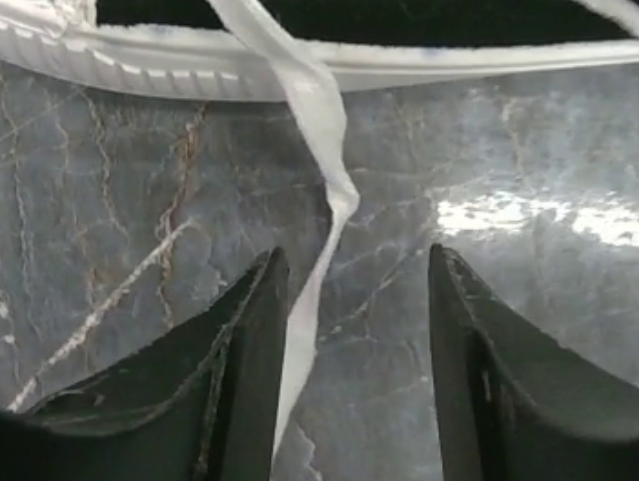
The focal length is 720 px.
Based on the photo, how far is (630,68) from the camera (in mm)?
156

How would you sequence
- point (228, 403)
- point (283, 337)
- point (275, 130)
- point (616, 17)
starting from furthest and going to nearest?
point (275, 130) > point (283, 337) > point (616, 17) > point (228, 403)

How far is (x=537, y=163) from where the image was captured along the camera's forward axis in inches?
6.37

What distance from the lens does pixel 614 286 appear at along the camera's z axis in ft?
0.556

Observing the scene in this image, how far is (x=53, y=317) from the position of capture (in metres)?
0.173

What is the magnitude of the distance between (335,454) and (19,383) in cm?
7.8

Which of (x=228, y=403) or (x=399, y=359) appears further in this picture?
(x=399, y=359)

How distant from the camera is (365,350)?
17.4cm

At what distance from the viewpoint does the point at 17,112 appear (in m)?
0.160

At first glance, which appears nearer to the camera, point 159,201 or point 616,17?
point 616,17

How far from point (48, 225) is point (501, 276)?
0.347 feet

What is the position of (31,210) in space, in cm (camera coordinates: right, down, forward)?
(-6.5, -0.7, 16.6)

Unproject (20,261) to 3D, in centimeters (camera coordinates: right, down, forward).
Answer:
(-6.8, 0.4, 16.9)

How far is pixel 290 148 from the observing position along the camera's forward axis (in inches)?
6.37

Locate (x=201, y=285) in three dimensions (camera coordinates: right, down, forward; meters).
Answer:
(-0.027, 0.010, 0.170)

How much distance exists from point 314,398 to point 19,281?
0.243 ft

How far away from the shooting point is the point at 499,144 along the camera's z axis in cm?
16.1

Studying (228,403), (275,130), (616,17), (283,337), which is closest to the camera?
(228,403)

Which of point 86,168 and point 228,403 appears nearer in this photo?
point 228,403

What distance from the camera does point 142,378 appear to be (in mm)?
86

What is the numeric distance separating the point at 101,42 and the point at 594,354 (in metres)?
0.132

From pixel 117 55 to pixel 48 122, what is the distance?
0.044 m

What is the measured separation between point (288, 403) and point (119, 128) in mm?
76
